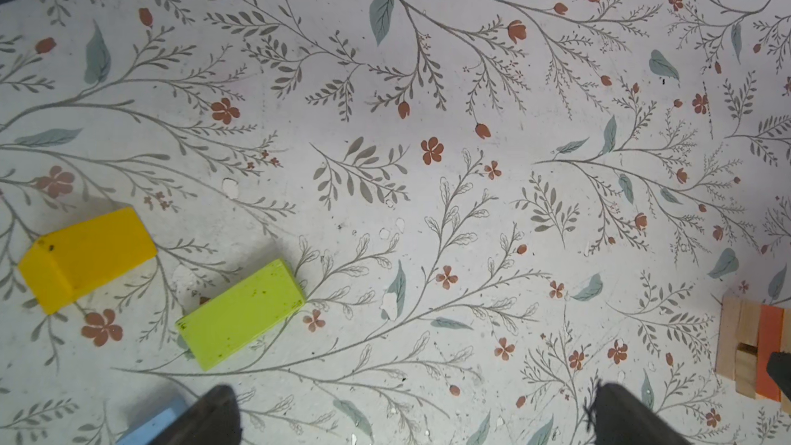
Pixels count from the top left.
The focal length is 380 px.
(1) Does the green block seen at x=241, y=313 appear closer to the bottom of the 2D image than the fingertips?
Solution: no
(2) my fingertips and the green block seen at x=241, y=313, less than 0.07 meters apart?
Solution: no
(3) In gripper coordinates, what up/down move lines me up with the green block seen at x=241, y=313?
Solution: 0.061 meters down
